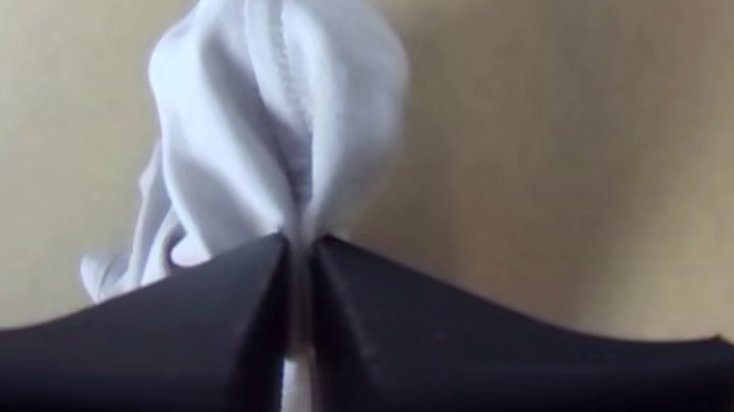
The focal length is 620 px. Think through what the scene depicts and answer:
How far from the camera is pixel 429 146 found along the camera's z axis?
0.314 m

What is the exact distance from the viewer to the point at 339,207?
111 millimetres

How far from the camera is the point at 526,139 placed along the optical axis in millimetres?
312

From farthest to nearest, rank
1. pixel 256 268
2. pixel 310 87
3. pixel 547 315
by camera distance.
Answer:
pixel 547 315 → pixel 310 87 → pixel 256 268

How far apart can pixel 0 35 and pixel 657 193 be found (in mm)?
395

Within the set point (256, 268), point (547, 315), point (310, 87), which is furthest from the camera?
point (547, 315)

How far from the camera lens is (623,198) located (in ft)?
1.014

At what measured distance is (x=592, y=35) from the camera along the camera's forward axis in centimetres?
31.2

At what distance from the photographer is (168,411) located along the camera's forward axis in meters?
0.039

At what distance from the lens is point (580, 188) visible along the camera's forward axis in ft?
1.017

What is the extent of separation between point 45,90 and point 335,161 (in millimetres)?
284

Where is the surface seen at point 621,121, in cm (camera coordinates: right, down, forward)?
(13.7, -4.0, 31.0)

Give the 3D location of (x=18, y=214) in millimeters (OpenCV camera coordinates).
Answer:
(-199, 12, 319)

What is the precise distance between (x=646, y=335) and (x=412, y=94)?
0.183 metres

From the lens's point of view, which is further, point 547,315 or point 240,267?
point 547,315

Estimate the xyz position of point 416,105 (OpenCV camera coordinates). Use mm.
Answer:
(26, -51, 315)

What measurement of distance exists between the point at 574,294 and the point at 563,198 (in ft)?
0.164

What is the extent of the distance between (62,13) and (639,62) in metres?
0.335

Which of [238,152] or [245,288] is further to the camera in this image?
[238,152]

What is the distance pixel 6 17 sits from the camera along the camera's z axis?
12.77 inches

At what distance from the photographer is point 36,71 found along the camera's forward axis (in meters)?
0.322

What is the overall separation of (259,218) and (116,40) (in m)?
0.261

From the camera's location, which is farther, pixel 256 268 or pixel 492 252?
pixel 492 252
